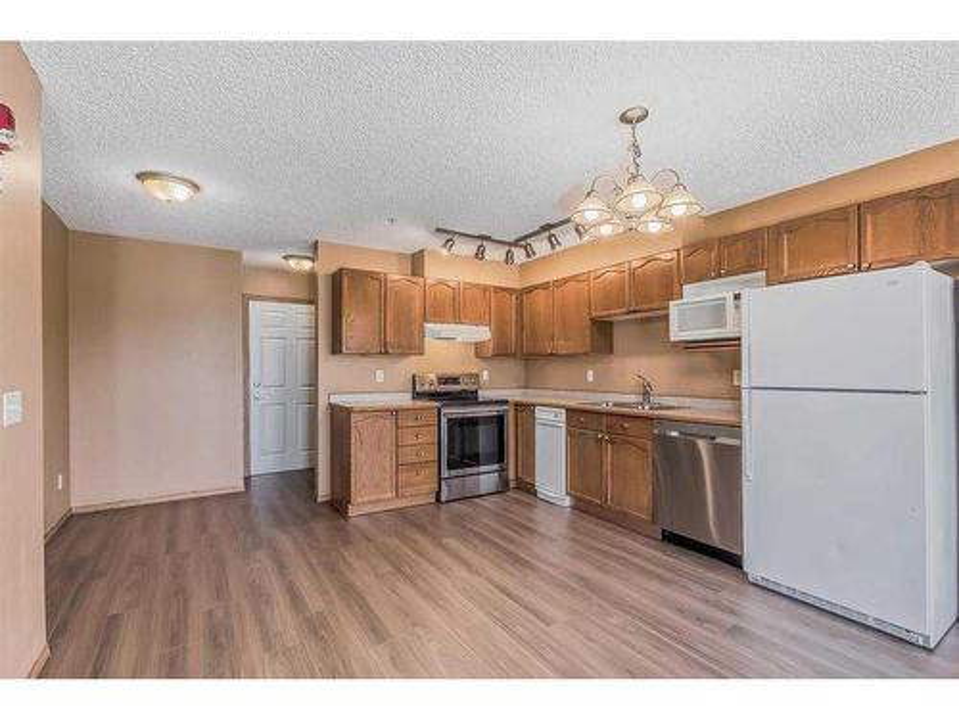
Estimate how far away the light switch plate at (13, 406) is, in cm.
166.0
